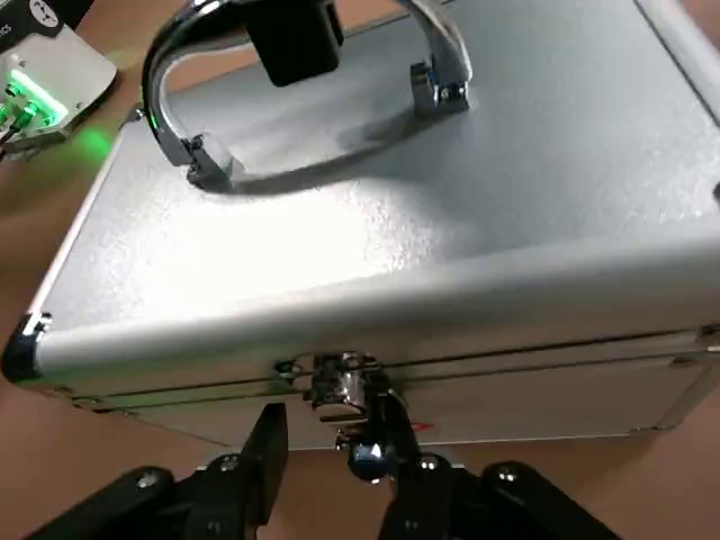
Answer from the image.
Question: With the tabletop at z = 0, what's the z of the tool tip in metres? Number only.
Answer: 0.103

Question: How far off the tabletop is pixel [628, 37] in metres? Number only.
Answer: 0.153

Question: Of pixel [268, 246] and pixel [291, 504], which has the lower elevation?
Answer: pixel [291, 504]

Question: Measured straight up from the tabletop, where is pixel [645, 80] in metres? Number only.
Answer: 0.153

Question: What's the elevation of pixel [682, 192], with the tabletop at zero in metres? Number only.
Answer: 0.152

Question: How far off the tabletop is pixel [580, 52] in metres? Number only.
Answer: 0.154

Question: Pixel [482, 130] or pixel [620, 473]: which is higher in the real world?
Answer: pixel [482, 130]

